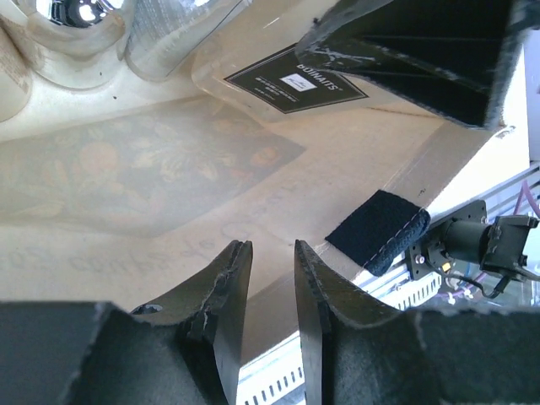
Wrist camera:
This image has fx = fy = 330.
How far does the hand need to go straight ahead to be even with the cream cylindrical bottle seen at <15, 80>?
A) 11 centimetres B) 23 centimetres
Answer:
A
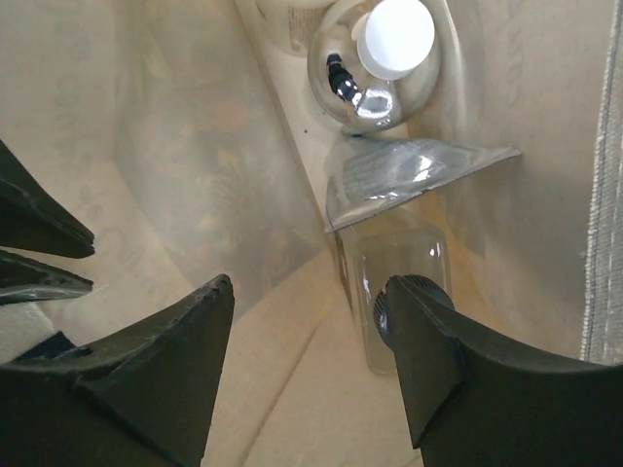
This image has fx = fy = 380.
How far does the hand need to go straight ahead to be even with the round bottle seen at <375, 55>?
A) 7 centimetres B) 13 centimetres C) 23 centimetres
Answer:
A
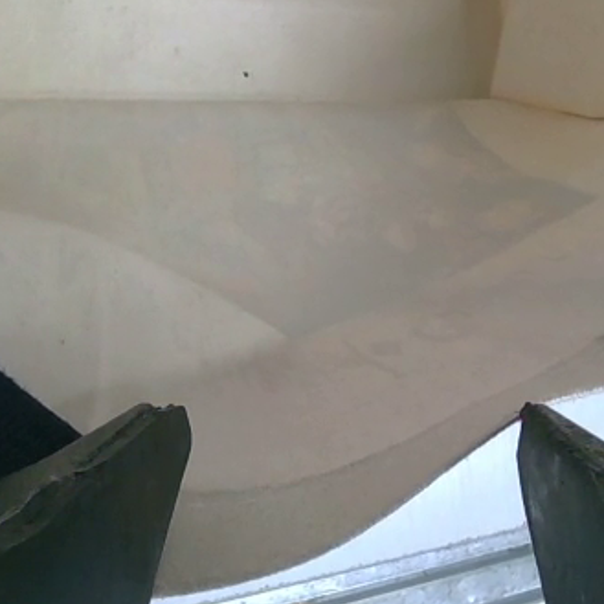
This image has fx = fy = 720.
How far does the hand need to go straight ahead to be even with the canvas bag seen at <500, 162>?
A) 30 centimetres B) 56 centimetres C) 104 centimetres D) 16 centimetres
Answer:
D
